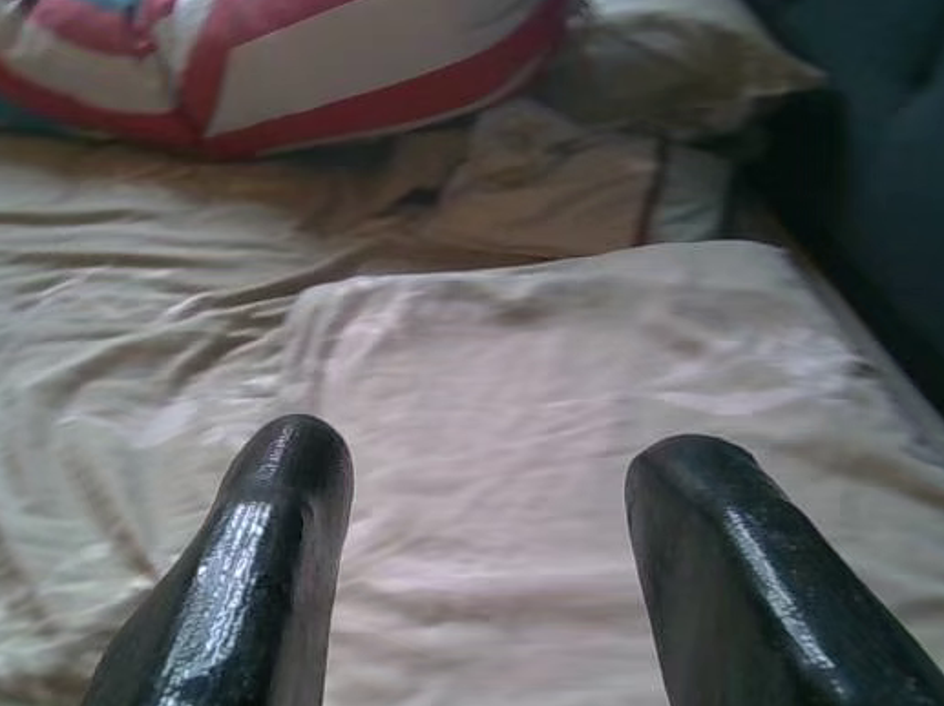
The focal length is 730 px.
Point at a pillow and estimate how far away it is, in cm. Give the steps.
Location: (672, 62)
Edge pixels: (554, 64), (806, 64)
Span in the image = 806 - 554 = 252 px
True span ≈ 25.6 cm
Distance from the camera = focal length * true span / span in the image = 730 * 25.6 / 252 = 74.2 cm
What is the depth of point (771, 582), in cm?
6.8
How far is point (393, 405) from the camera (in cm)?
45.7
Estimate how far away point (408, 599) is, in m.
0.349
